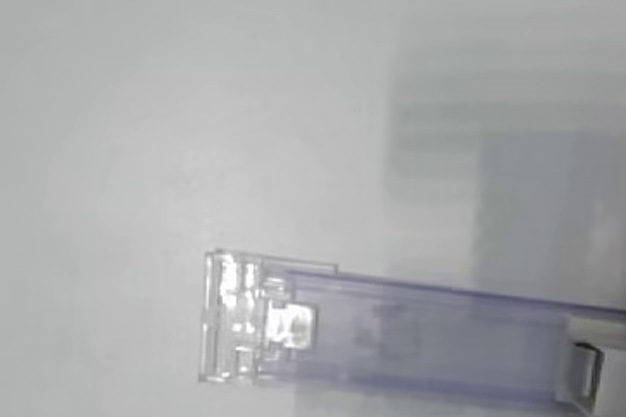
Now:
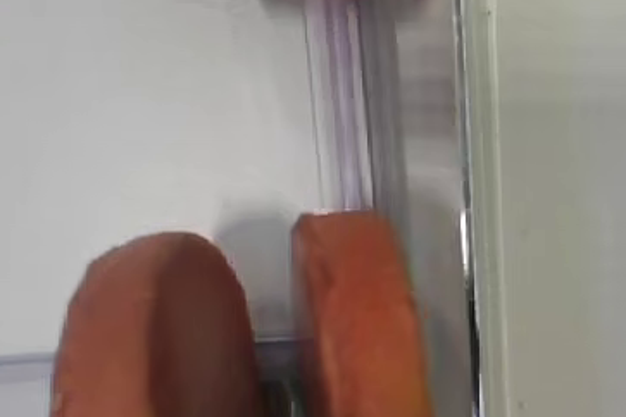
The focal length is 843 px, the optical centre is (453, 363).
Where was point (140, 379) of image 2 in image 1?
out of view
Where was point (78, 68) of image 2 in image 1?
[609, 68]
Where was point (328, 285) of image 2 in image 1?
out of view
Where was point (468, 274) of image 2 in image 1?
out of view
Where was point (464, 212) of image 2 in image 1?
out of view
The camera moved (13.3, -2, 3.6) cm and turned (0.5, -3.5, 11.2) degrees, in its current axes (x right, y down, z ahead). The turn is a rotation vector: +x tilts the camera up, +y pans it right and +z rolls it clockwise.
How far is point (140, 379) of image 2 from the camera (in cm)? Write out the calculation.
In image 1: out of view, so can't triangulate
Estimated depth ≈ 13.0 cm
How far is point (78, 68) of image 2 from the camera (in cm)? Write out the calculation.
In image 1: (609, 68)
Lens distortion: small
Without the rotation = (609, 68) rotated by (-0.5, 3.5, -11.2) degrees = (602, 43)
Parallax in x = 602 - 78 = 524 px
Pixels from centre = 602 - 453 = 149 px
Depth = (focal length × move right - pixels from centre × move ahead) / parallax = (843 × 13.3 - 149 × 3.6) / 524 = (11211.9 - 536.4) / 524 = 10675.5 / 524 = 20.4 cm
